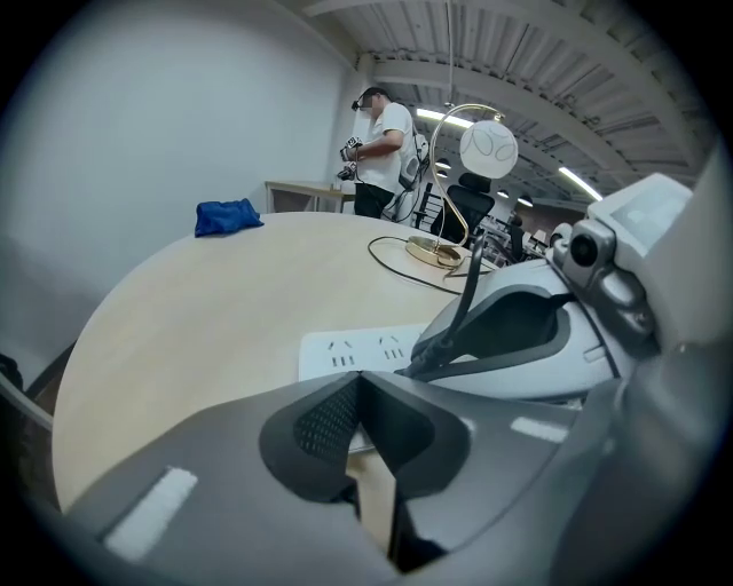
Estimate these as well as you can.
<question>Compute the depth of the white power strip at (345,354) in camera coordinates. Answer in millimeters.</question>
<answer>About 117mm.</answer>
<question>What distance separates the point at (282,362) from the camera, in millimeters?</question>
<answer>About 129mm.</answer>
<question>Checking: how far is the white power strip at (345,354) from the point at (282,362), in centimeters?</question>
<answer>About 5.7cm.</answer>
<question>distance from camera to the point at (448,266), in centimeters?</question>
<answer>About 39.2cm.</answer>
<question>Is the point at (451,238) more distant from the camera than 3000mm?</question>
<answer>No.</answer>
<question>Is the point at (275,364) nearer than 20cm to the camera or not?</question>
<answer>Yes.</answer>
